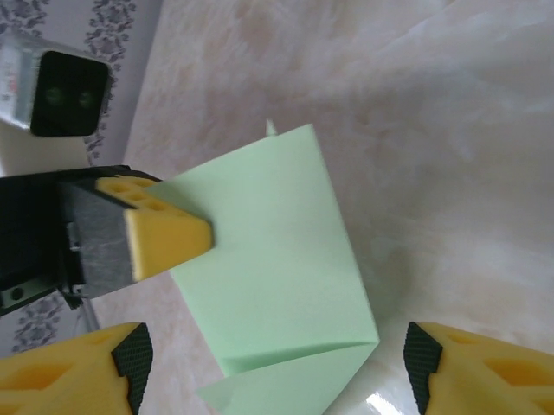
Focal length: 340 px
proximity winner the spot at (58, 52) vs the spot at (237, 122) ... the spot at (58, 52)
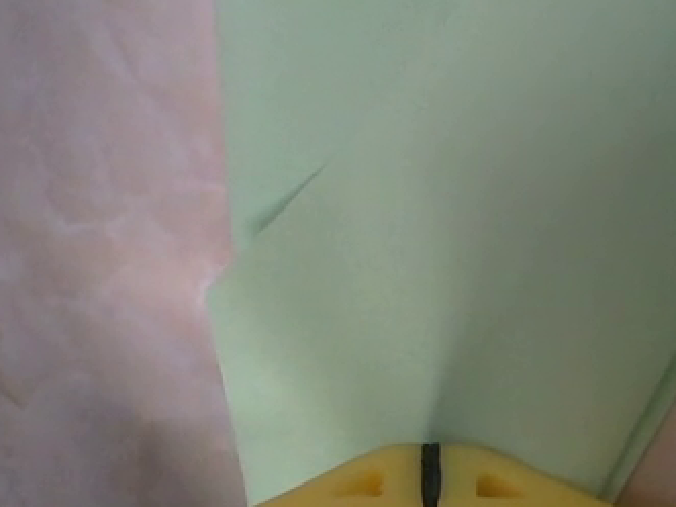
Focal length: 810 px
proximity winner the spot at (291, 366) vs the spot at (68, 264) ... the spot at (291, 366)
